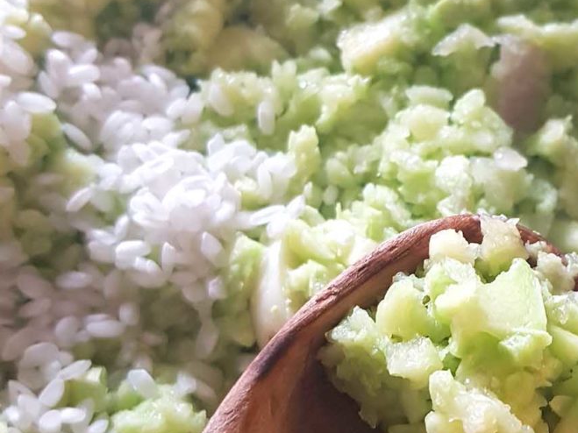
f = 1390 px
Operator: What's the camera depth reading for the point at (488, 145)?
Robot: roughly 0.237 m
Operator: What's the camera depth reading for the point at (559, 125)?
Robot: roughly 0.243 m
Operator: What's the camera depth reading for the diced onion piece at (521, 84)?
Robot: roughly 0.248 m
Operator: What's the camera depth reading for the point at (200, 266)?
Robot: roughly 0.232 m
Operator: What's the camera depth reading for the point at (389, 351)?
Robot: roughly 0.202 m
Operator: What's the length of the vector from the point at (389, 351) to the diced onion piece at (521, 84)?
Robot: roughly 0.069 m
